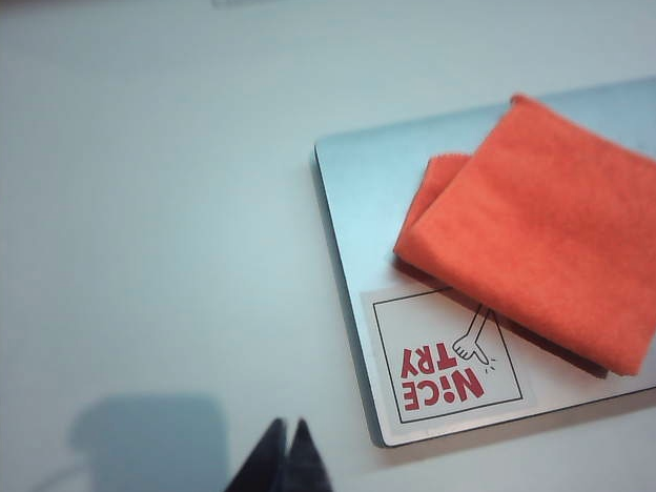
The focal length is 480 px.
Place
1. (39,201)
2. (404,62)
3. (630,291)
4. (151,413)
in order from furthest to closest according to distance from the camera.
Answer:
(404,62) > (39,201) > (151,413) > (630,291)

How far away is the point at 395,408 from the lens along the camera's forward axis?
0.942 ft

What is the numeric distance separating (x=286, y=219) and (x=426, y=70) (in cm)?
18.8

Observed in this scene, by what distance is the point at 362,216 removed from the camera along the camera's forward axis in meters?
0.340

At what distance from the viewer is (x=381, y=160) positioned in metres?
0.359

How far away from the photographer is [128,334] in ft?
1.087

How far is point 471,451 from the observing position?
0.294 m

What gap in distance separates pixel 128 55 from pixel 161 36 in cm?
3.5

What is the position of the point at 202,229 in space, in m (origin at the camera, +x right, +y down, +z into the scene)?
(-0.095, -0.012, 0.364)

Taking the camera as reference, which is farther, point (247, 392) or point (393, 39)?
point (393, 39)

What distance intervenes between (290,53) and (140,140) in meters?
0.153

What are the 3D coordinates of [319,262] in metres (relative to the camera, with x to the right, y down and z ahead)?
(-0.007, 0.012, 0.350)

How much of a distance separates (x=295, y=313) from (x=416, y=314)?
84 millimetres

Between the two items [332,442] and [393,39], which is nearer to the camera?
[332,442]

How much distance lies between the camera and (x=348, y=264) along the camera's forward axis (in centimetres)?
32.6

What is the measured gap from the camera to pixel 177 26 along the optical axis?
0.450m

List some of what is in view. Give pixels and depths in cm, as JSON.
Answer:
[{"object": "sticker", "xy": [445, 367], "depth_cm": 29.6}, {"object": "orange rag", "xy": [542, 237], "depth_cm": 31.1}, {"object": "laptop", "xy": [359, 183], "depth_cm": 35.2}]

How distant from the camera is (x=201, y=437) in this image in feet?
0.992
